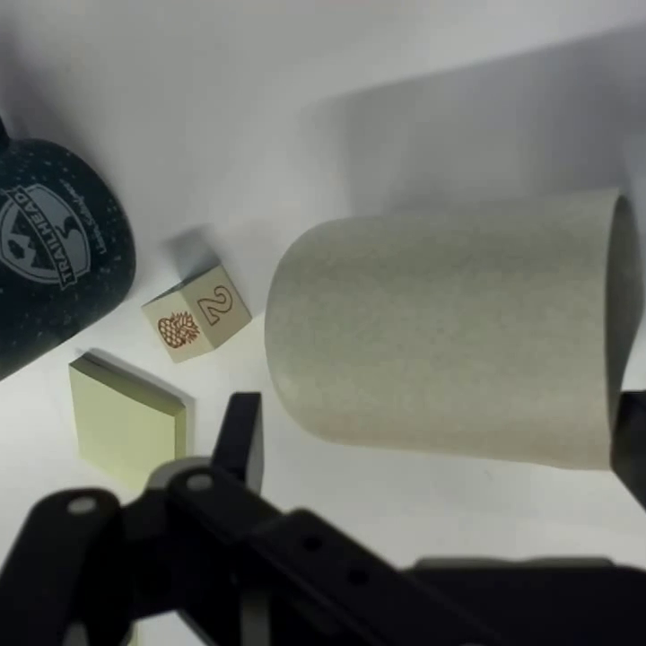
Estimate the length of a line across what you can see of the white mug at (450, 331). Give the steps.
Real span: about 7.1 cm
Edge pixels: (437, 453), (465, 204)
Span in pixels = sqrt((465 - 437)^2 + (453 - 204)^2) = 251 px
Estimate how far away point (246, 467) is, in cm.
12.5
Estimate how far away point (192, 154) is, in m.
0.28
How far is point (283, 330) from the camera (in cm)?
19.5
